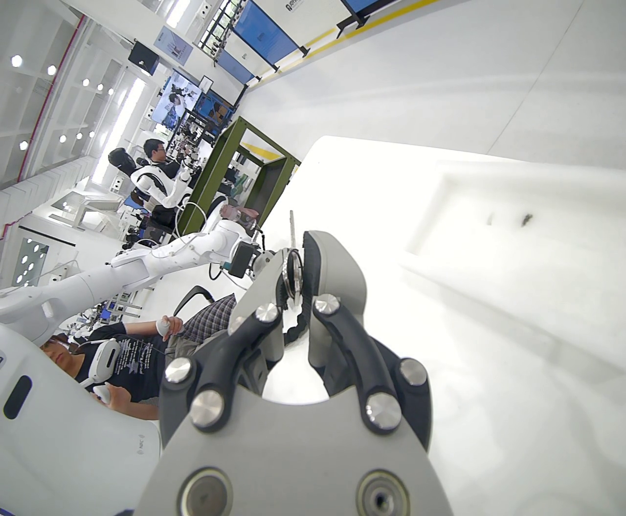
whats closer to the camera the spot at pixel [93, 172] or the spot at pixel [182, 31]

the spot at pixel [182, 31]

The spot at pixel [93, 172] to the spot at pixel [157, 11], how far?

3.36 m

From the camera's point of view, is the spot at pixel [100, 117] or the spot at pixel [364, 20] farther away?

the spot at pixel [100, 117]

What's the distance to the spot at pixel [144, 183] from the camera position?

2.04 m

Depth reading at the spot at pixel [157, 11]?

3.61 m

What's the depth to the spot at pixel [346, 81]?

2.09 m

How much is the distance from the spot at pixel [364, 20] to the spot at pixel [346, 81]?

0.89 m

